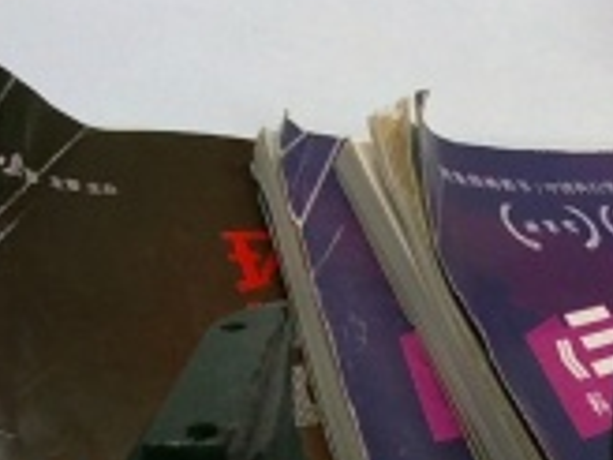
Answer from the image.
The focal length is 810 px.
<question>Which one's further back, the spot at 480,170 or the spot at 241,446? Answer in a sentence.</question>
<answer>Of the two, the spot at 480,170 and the spot at 241,446, the farther is the spot at 480,170.</answer>
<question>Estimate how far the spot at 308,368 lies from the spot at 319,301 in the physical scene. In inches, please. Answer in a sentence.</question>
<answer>The real-world distance between the spot at 319,301 and the spot at 308,368 is approximately 0.5 in.</answer>
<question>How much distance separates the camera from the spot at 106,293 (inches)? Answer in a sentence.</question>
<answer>The camera is separated from the spot at 106,293 by 6.2 in.</answer>
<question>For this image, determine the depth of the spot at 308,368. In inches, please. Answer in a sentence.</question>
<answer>The camera sees the spot at 308,368 at a depth of 6.2 in.</answer>
